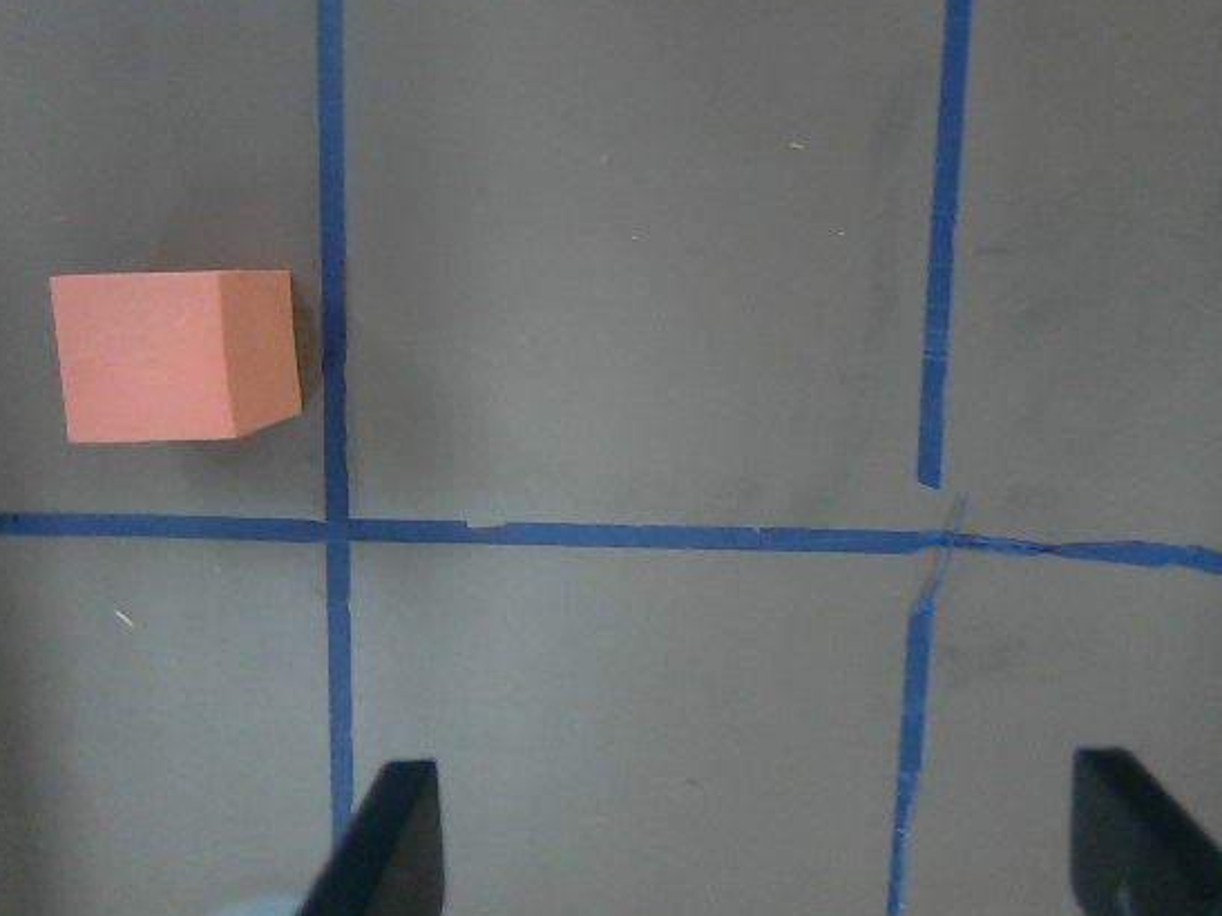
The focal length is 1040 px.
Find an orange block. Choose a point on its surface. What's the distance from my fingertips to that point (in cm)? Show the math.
Where the fingertips would meet: at (749, 779), depth ≈ 16.0 cm
Orange block: at (173, 356), depth ≈ 36.2 cm
Forward = object depth - fingertip depth = 36.2 - 16.0 = 20.2 cm
Right of the fingertips ≈ -18.6 cm
Down from the fingertips ≈ -7.5 cm
Total distance = √(forward² + right² + down²) = √(20.2² + (-18.6)² + (-7.5)²) = 28.5 cm
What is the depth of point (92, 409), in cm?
36.6
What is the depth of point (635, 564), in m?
0.431
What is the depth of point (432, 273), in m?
0.416
